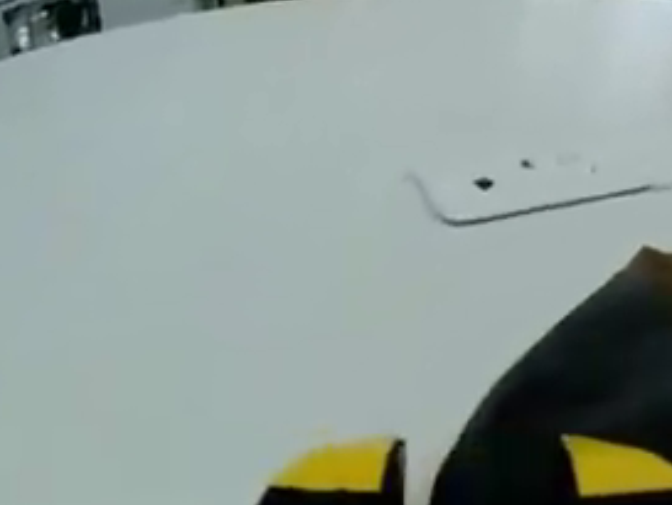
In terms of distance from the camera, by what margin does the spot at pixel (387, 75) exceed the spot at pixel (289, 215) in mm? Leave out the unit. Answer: 156
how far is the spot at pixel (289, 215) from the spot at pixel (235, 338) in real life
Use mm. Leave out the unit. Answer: 85
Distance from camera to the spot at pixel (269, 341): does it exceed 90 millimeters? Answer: Yes
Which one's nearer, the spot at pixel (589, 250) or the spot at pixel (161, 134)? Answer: spot at pixel (589, 250)
